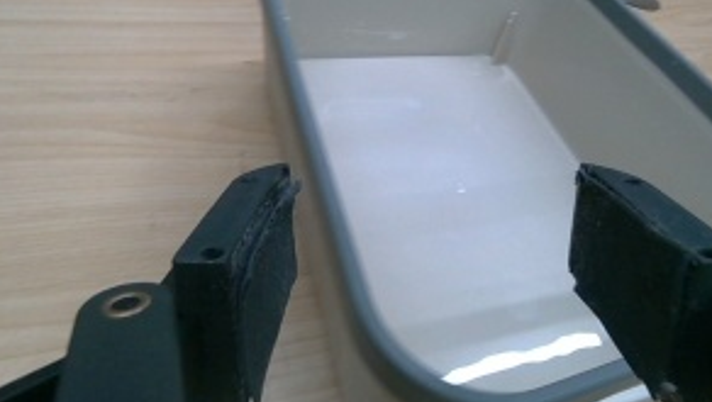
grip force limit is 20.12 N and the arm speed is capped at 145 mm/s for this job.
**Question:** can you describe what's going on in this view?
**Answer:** a pale container with rounded corners and a grey rim sits on a light wood-grain surface. two black gripper fingers reach in from the bottom left and right, with the container's near end between them. a small part of some dark object shows at the top right edge.

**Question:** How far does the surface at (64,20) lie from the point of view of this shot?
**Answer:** 339 millimetres

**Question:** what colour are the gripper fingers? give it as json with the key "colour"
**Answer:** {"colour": "black"}

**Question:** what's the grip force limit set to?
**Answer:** the grip force limit is 20.12 N.

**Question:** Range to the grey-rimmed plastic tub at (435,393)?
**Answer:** 125 millimetres

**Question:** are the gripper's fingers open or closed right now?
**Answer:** they're open, with a wide gap between them.

